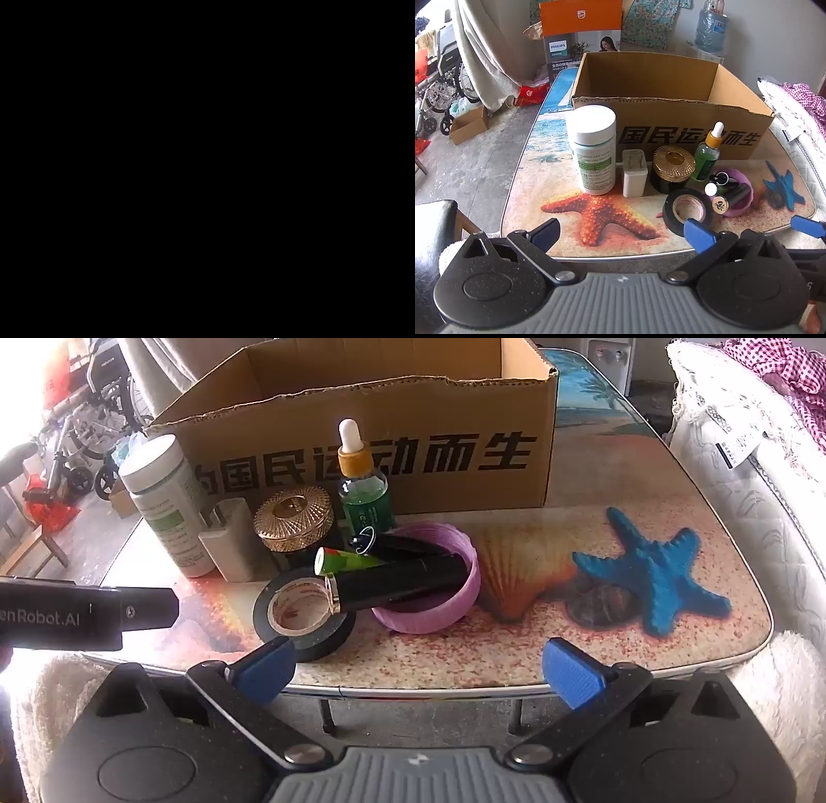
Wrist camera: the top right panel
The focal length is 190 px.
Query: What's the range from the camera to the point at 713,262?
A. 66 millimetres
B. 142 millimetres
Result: A
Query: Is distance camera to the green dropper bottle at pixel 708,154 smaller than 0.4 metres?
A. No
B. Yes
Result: B
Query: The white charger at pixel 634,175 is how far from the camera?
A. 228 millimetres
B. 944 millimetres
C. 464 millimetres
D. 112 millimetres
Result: A
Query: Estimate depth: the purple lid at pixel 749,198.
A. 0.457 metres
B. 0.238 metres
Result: B
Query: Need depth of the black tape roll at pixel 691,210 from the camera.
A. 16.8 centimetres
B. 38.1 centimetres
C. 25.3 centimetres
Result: C
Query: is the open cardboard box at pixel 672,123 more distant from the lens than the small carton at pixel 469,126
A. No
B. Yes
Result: A
